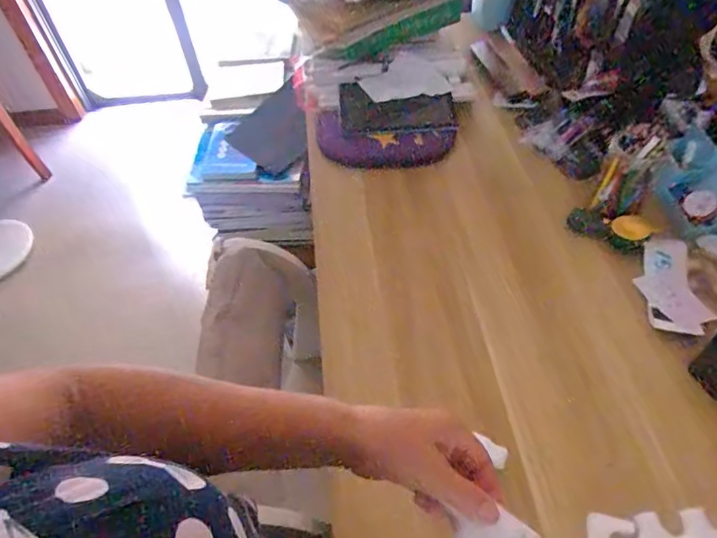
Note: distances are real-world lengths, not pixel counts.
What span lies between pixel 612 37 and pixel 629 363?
64.6cm

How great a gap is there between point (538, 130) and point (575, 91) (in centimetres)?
12.6

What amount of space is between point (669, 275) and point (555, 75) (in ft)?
1.762

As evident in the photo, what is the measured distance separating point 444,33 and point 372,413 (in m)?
1.107

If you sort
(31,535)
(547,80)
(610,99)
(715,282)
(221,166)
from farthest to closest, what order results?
(221,166) → (547,80) → (610,99) → (715,282) → (31,535)

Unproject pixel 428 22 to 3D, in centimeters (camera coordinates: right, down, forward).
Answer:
(17.6, -61.9, 125.4)

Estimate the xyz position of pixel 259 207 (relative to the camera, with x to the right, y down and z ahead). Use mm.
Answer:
(-269, -167, 1357)

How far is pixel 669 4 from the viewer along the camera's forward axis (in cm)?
86.9

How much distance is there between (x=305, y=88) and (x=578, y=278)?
73.9 cm

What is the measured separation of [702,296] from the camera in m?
0.754

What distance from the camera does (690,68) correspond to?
900 mm

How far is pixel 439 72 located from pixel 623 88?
1.353 feet

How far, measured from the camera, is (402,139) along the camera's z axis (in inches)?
40.77

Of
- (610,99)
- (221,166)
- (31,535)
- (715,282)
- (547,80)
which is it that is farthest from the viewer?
(221,166)

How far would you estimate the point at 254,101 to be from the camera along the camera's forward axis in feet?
4.812

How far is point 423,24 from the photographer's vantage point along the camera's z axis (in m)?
1.240

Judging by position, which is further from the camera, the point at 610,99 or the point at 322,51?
the point at 322,51

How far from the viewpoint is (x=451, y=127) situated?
1070 mm

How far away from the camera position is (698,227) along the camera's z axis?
84.7cm

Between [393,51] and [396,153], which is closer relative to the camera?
[396,153]

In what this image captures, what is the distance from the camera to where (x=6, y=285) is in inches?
88.00

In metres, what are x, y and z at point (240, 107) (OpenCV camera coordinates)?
(-0.349, -0.480, 1.483)

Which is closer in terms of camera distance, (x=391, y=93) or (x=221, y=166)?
(x=391, y=93)
